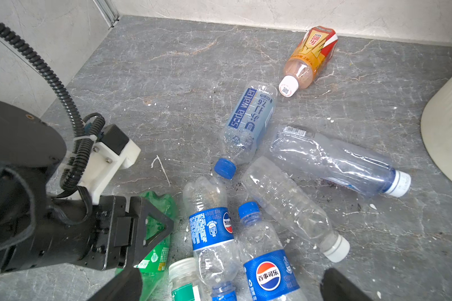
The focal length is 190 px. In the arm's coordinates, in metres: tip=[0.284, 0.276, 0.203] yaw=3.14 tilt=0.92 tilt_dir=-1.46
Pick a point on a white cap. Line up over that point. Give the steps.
White cap: at (337, 249)
Going straight down, the gripper lands at: (247, 269)
Offset right in the picture ≈ 0.111 m
Offset up in the picture ≈ 0.019 m
Picture right, in the arm's axes = (cos(yaw), sin(yaw)) = (cos(3.14), sin(3.14)) = (-1.000, 0.002)
Picture up, in the arm's axes = (-sin(yaw), cos(yaw)) = (-0.002, -1.000)
Move = offset right · picture right + offset up · picture up = 0.111 · (-1.000, 0.002) + 0.019 · (-0.002, -1.000) = (-0.111, -0.019) m
Target = tip + move = (0.284, 0.276) + (-0.111, -0.019) = (0.173, 0.257) m
Distance to move = √((-0.111)² + (-0.019)²) = 0.113 m
Lined up before moving (within 0.02 m)? 0.113 ≥ 0.02, so no
